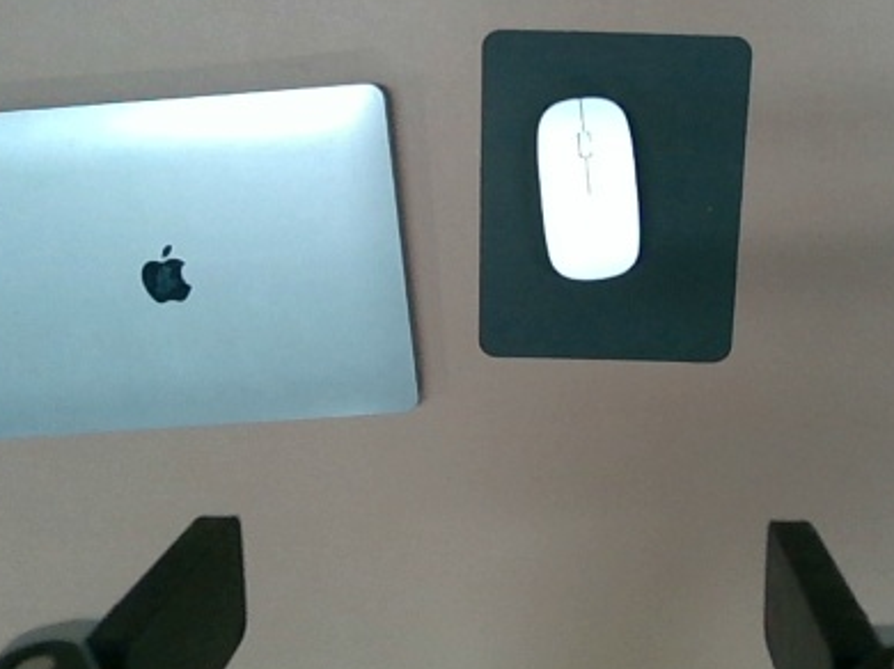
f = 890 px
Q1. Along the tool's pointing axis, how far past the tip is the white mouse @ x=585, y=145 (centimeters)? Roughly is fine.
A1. Looks like 37 cm.

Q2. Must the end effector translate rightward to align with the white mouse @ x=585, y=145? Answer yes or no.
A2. yes

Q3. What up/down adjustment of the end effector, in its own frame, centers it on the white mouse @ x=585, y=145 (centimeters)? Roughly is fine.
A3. The gripper should go 8 cm up.

